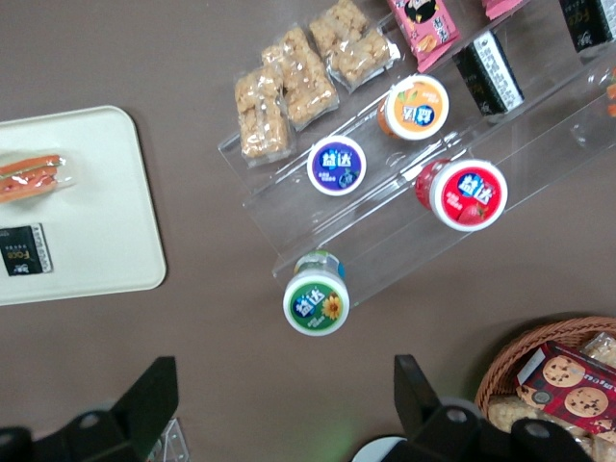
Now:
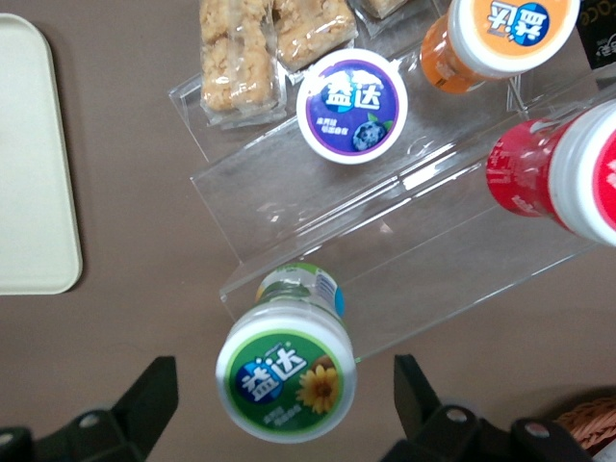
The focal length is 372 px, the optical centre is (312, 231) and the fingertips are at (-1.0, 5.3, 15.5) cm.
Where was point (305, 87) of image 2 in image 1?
[310, 156]
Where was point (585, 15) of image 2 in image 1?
[470, 89]
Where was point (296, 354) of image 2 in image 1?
[320, 292]
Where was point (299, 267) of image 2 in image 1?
[317, 253]
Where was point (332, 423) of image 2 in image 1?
[339, 323]
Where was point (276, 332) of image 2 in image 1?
[310, 283]
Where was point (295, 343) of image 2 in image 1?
[318, 287]
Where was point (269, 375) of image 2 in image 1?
[308, 303]
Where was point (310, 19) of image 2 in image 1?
[307, 94]
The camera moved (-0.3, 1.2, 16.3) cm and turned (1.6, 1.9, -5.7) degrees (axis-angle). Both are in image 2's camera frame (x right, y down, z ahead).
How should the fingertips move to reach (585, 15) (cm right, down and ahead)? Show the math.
Same point in image 1: (470, 89)
Lens distortion: small
With the camera's turn undone = (470, 89) rotated by (-1.6, -1.9, 5.7) degrees = (467, 118)
Shift in x = 467 − 585 = -118 px
Pixels from centre = 467 − 312 = 155 px
Depth = (focal length × move right − pixels from centre × move ahead) ÷ shift = (372 × (-0.3) − 155 × 16.3) ÷ (-118) = (-111.6 − 2526.5) ÷ (-118) = -2638.1 ÷ (-118) = 22.4 cm
Right of the camera ≈ 16.6 cm
Down from the camera ≈ -13.1 cm
From the fingertips = (right, down, depth) − fingertips = (16.6, -13.1, 22.4) − (-1.0, 5.3, 15.5) = (17.6, -18.4, 6.9) cm
Between the fingers? no
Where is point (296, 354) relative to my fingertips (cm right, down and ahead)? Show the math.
Same point in image 1: (320, 292)
Lens distortion: small
With the camera's turn undone = (320, 292) rotated by (-1.6, -1.9, 5.7) degrees = (301, 303)
Shift in y = 303 − 354 = -51 px
Pixels from centre = 303 − 231 = 72 px
Depth = (focal length × move down − pixels from centre × move ahead) ÷ shift = (372 × 1.2 − 72 × 16.3) ÷ (-51) = (446.4 − 1173.6) ÷ (-51) = -727.2 ÷ (-51) = 14.3 cm
Right of the camera = (x − centre x) × depth ÷ focal length = (296 − 312) × 14.3 ÷ 372 = -0.6 cm
Down from the camera = (y − centre y) × depth ÷ focal length = (354 − 231) × 14.3 ÷ 372 = 4.7 cm
From the fingertips = (right, down, depth) − fingertips = (-0.6, 4.7, 14.3) − (-1.0, 5.3, 15.5) = (0.4, -0.6, -1.2) cm
Between the fingers? yes
